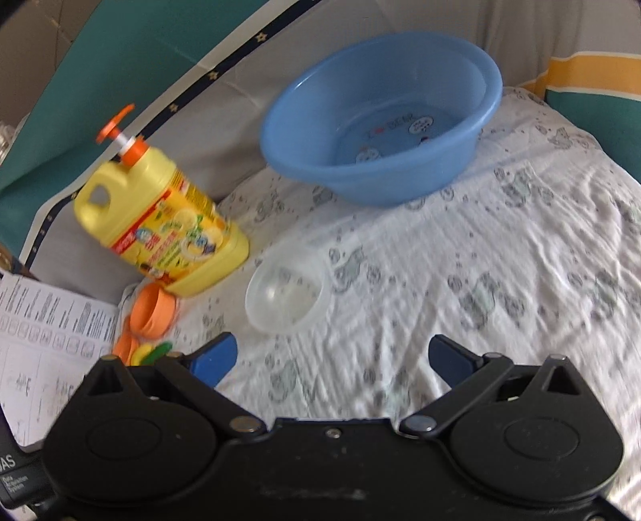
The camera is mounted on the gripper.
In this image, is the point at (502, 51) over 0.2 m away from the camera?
yes

